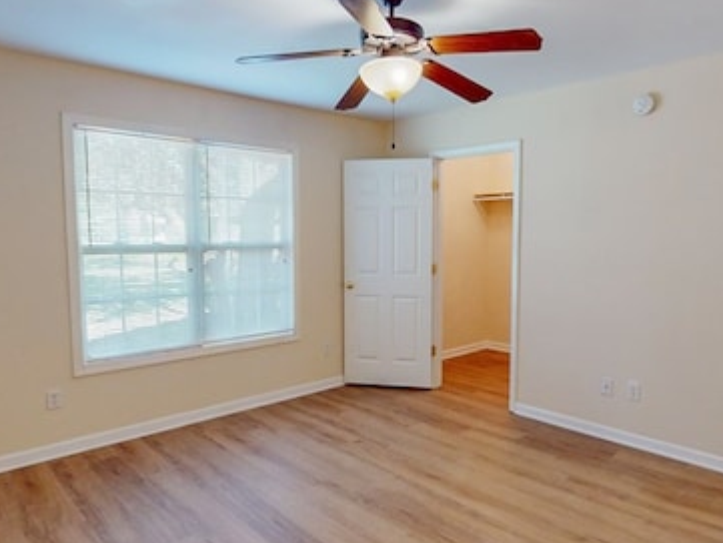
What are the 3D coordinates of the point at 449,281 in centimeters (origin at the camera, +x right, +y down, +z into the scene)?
(97, 11, 602)

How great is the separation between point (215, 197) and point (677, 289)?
10.3ft

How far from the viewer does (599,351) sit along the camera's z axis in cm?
363

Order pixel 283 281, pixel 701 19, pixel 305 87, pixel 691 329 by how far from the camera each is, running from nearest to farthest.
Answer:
pixel 701 19
pixel 691 329
pixel 305 87
pixel 283 281

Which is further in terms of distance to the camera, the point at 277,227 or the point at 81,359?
the point at 277,227

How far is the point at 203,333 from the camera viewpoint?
13.7ft

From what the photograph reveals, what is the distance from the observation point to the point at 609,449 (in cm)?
342

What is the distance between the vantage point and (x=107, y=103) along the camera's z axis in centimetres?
364

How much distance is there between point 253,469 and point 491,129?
2.89 meters

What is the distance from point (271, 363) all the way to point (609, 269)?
263 cm

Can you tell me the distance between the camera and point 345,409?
170 inches

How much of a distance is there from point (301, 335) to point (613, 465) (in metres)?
2.56

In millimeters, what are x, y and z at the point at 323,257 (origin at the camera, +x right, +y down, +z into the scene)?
(-303, -119, 4826)

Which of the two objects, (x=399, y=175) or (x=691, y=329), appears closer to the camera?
(x=691, y=329)

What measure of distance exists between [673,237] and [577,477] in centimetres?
152

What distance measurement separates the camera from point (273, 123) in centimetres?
443

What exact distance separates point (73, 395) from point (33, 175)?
4.38 feet

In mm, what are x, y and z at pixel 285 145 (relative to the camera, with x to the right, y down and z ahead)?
(-579, -991, 4503)

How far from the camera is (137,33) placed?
115 inches

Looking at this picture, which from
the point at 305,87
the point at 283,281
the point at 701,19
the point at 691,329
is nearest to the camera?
the point at 701,19

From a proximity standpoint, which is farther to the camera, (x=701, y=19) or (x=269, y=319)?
(x=269, y=319)

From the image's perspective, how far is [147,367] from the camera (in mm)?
3914

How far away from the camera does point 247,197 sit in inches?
172
